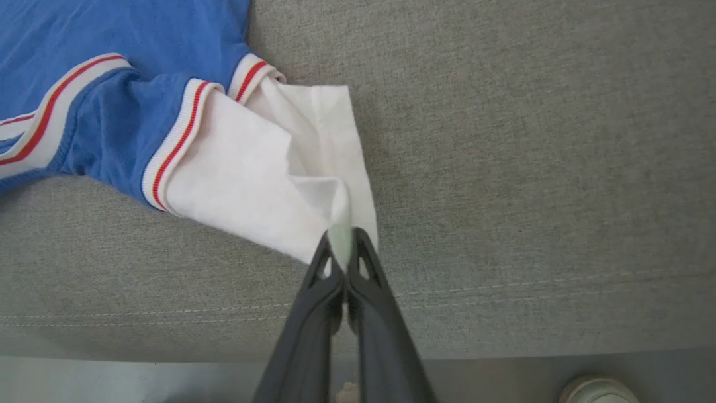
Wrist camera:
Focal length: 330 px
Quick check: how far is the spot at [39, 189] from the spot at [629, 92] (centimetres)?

33.4 centimetres

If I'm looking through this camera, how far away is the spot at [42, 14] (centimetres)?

24.2 centimetres

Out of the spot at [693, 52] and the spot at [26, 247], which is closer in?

the spot at [693, 52]

